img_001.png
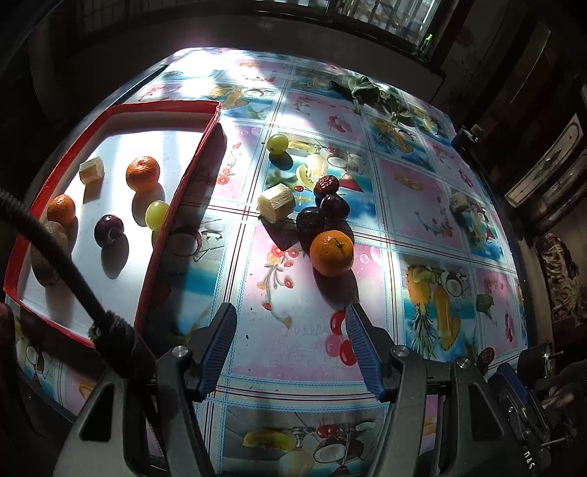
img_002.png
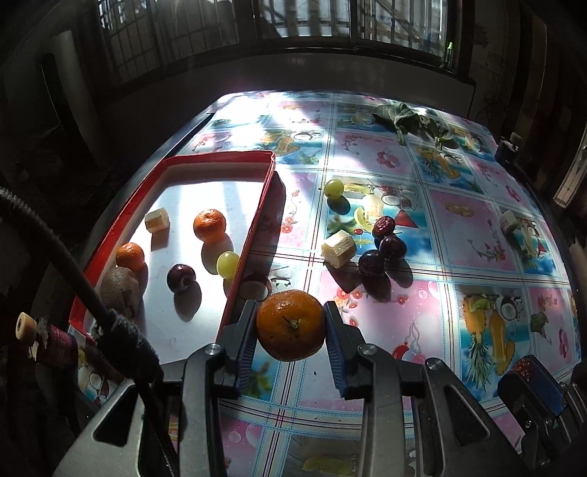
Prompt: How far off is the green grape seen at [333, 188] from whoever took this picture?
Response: 26 cm

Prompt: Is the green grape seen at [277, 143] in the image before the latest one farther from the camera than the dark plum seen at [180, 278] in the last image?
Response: yep

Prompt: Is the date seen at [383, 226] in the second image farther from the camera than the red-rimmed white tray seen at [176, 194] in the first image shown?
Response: yep

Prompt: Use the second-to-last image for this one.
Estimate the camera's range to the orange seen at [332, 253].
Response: 17 cm

